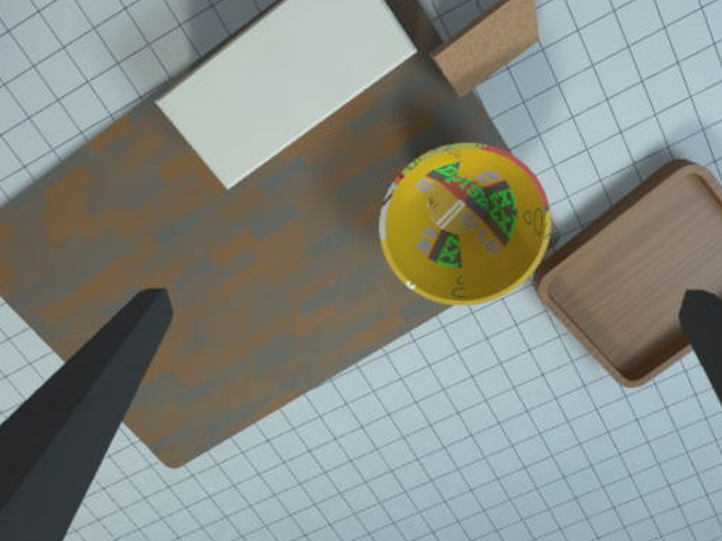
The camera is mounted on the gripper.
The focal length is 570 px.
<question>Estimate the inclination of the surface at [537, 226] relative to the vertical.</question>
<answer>About 27 deg</answer>
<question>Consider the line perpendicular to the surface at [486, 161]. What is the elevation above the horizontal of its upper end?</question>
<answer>About 29 deg</answer>
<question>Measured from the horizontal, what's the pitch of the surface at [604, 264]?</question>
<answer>About 0 deg</answer>
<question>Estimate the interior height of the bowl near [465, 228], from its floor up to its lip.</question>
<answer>About 4.2cm</answer>
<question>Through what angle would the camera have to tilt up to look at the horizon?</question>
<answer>About 67 deg</answer>
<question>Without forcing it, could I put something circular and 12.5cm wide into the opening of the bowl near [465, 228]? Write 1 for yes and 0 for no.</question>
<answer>0</answer>
